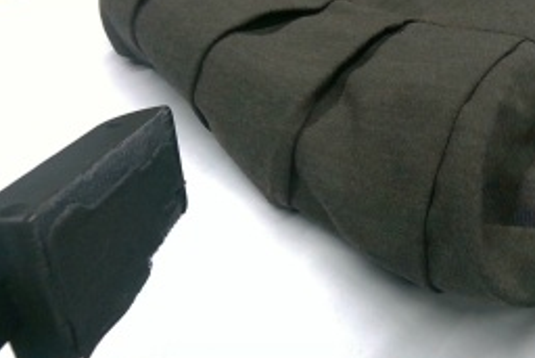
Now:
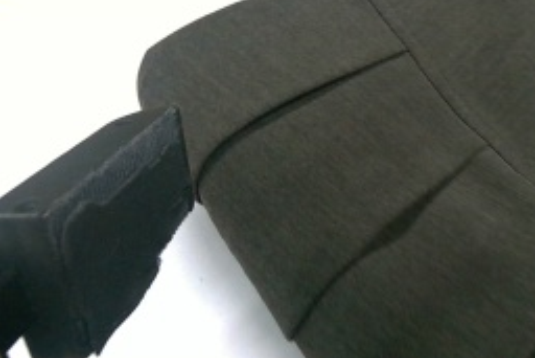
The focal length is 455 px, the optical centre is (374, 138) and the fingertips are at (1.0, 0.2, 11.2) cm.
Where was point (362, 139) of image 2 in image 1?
out of view
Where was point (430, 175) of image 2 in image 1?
[295, 5]
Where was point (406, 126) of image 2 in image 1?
out of view
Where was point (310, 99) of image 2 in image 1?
out of view
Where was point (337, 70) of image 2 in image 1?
out of view
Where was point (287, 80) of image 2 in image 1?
out of view
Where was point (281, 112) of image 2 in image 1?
out of view
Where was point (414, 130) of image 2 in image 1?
out of view
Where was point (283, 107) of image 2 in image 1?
out of view
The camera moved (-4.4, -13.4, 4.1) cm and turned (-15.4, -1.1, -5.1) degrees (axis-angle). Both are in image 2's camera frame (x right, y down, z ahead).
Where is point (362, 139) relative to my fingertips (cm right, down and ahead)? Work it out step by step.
Same point in image 1: out of view, so can't triangulate
Estimated depth ≈ 15.1 cm
Right of the camera = (x − centre x) × depth / focal length = (362 − 374) × 15.1 / 455 = -0.4 cm
Down from the camera = (y − centre y) × depth / focal length = (139 − 138) × 15.1 / 455 = 0.0 cm
From the fingertips = (right, down, depth) − fingertips = (-0.4, 0.0, 15.1) − (1.0, 0.2, 11.2) = (-1.4, -0.2, 3.9) cm
Would the fingertips close on that exact spot? no
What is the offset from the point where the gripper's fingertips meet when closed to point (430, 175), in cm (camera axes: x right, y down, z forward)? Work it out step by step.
Same point in image 1: (295, 5)
Lens distortion: small
Without the rotation = (295, 5) rotated by (15.4, 1.1, 5.1) degrees = (314, -149)
Parallax in y = -149 − 175 = -324 px
Pixels from centre = -149 − 138 = -287 px
Depth = (focal length × move down − pixels from centre × move ahead) / parallax = (455 × (-13.4) − (-287) × 4.1) / (-324) = (-6097 − (-1176.7)) / (-324) = -4920.3 / (-324) = 15.2 cm
Right of the camera = (x − centre x) × depth / focal length = (430 − 374) × 15.2 / 455 = 1.9 cm
Down from the camera = (y − centre y) × depth / focal length = (175 − 138) × 15.2 / 455 = 1.2 cm
From the fingertips = (right, down, depth) − fingertips = (1.9, 1.2, 15.2) − (1.0, 0.2, 11.2) = (0.9, 1.0, 4.0) cm
Would the fingertips close on that exact spot? no
